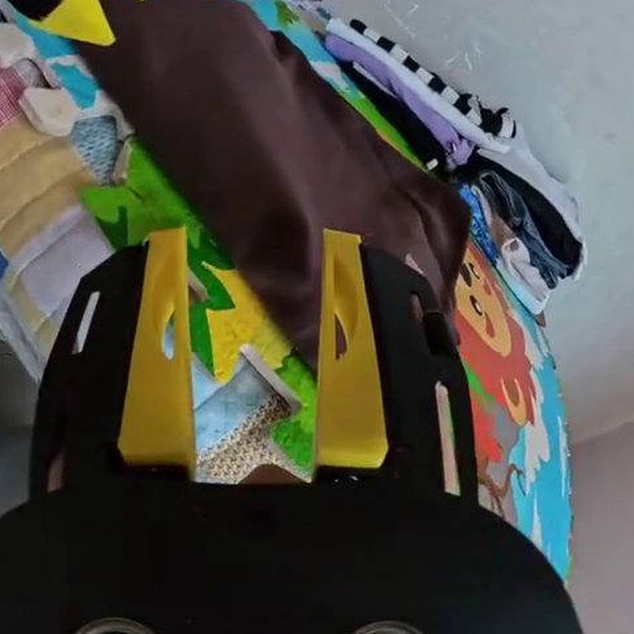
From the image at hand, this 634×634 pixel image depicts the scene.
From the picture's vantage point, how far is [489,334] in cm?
47.6

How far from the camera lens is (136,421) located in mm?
64

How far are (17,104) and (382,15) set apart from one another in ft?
3.312

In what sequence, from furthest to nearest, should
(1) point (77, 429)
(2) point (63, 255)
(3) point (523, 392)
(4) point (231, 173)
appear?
1. (3) point (523, 392)
2. (4) point (231, 173)
3. (2) point (63, 255)
4. (1) point (77, 429)

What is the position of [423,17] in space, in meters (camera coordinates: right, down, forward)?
(0.325, -0.765, 0.760)

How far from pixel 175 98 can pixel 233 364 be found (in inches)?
6.49

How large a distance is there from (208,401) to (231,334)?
41 millimetres

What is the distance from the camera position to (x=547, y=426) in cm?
51.7

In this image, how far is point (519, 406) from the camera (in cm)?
45.5

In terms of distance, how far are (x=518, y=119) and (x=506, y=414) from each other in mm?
832

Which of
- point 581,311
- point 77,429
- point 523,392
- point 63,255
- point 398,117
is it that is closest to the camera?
point 77,429

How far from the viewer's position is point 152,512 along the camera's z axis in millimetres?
50

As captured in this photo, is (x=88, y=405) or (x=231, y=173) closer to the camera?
(x=88, y=405)

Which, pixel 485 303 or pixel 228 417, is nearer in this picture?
pixel 228 417

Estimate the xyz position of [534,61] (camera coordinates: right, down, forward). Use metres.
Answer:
(0.608, -0.616, 0.736)

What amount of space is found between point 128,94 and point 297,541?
23.9cm

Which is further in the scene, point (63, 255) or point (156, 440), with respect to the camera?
point (63, 255)

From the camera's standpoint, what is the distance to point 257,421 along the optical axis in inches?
7.99

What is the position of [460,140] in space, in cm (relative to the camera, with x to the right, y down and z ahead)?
(30.0, -33.4, 66.0)

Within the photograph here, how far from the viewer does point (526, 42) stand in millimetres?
714

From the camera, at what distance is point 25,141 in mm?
154

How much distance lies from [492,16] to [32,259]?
1.104 meters

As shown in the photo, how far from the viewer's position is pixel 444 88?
629mm
